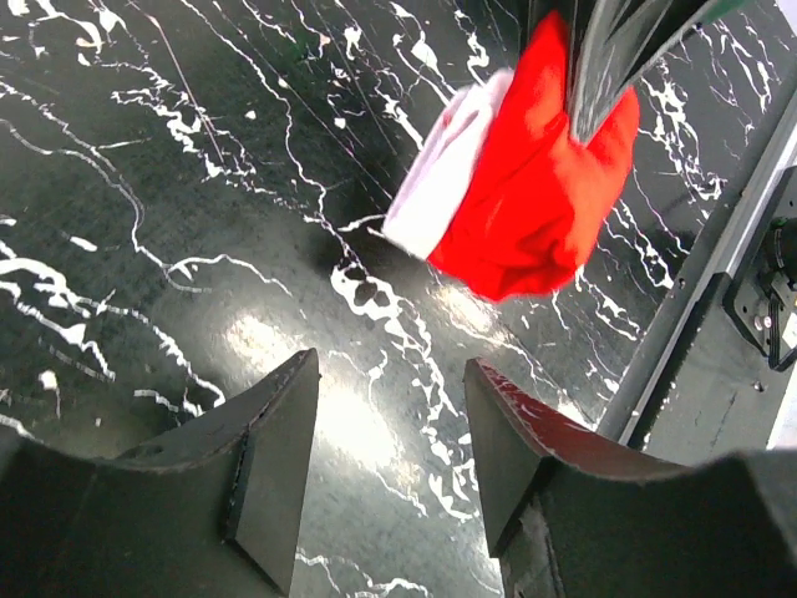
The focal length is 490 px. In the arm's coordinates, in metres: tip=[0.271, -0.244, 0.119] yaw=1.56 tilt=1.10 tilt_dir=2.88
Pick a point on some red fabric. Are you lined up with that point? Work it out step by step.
Red fabric: pixel (543, 189)
Where the gripper would land if lowered straight down: (301, 374)
Gap right in the image: about 0.052 m
Gap up in the image: about 0.064 m
Image right, in the arm's axes = (cos(yaw), sin(yaw)) = (cos(1.56), sin(1.56)) = (0.011, 1.000)
Image up, in the arm's axes = (-sin(yaw), cos(yaw)) = (-1.000, 0.011)
Move = gap right * image right + gap up * image up = 0.052 * (0.011, 1.000) + 0.064 * (-1.000, 0.011) = (-0.063, 0.053) m
Goal = tip + move = (0.271, -0.244) + (-0.063, 0.053) = (0.208, -0.191) m
Distance to move = sqrt((-0.063)^2 + 0.053^2) = 0.082 m
Lined up (within 0.02 m)? 0.082 >= 0.02, so no
